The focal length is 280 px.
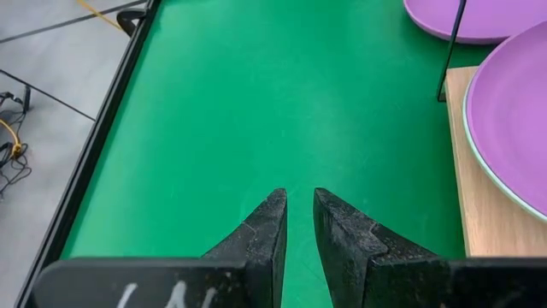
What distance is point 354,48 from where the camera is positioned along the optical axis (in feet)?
1.29

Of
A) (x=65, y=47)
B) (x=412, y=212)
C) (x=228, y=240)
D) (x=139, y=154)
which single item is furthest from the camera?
(x=65, y=47)

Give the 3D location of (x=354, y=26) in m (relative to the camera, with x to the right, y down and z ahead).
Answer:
(0.118, -0.195, 0.414)

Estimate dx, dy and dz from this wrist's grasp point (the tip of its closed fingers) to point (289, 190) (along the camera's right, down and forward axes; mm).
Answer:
(5, 19, 211)

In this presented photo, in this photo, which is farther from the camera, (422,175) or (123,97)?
(123,97)

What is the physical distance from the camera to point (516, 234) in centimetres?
20.0

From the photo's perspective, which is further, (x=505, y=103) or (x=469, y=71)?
(x=469, y=71)

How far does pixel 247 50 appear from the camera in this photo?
0.46 metres

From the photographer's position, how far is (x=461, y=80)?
0.27 m

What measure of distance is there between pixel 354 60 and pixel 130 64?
42.9 cm

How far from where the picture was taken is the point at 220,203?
34.1 centimetres

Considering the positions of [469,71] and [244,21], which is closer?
[469,71]

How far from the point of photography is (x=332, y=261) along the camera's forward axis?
8.2 centimetres

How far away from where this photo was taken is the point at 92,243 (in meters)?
0.37

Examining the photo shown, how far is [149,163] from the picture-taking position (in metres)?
0.41

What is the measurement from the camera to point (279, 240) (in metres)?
0.07

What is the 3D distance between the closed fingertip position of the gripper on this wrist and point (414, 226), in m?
0.20

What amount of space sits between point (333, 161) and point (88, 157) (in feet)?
1.27

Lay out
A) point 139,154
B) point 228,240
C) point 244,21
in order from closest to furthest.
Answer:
point 228,240 → point 139,154 → point 244,21

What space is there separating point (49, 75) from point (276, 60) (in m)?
2.90

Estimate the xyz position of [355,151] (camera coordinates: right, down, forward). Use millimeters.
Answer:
(92, -6, 318)

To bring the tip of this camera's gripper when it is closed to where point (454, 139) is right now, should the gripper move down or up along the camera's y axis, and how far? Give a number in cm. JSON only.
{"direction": "up", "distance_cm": 3.5}

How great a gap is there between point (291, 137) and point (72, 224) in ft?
1.13

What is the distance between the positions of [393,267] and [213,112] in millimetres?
397

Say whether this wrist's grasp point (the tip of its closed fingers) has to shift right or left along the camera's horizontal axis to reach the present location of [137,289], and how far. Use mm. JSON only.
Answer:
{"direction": "left", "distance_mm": 28}

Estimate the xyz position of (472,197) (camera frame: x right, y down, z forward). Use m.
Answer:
(0.158, 0.032, 0.220)

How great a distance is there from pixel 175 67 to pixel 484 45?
46.7 centimetres
